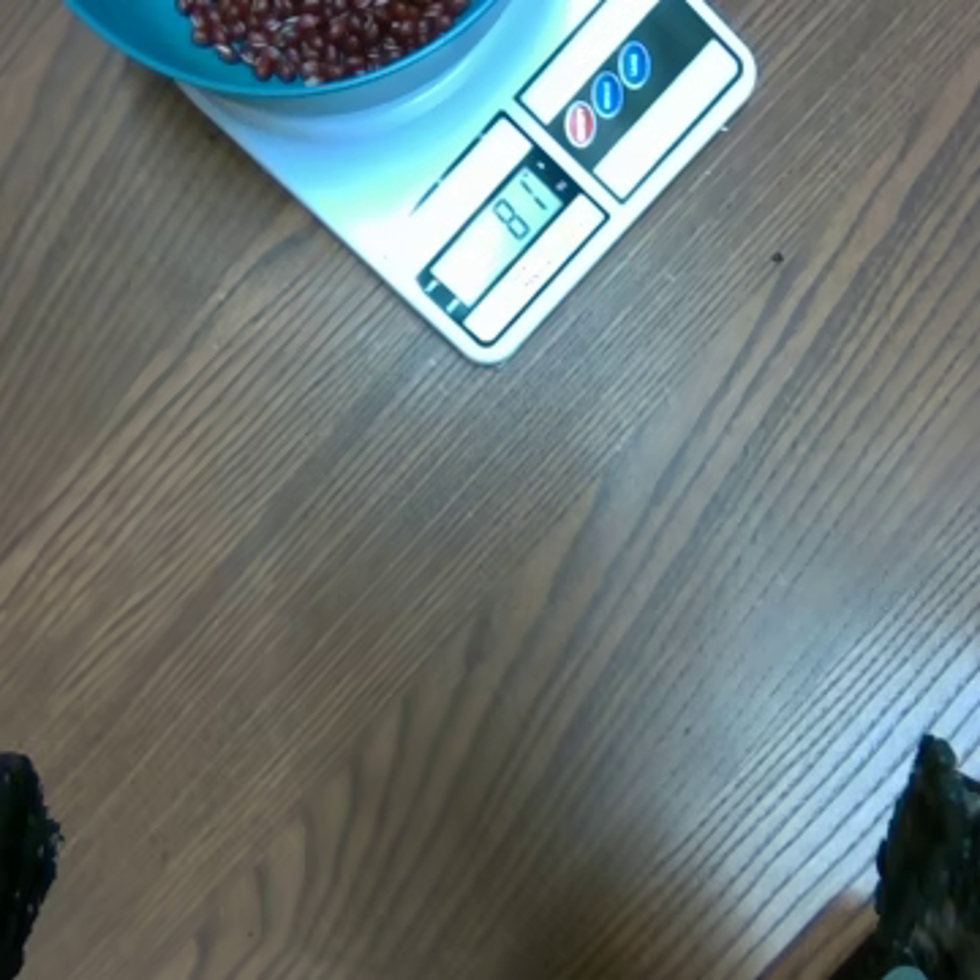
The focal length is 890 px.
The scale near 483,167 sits 278mm from the gripper's fingertips.
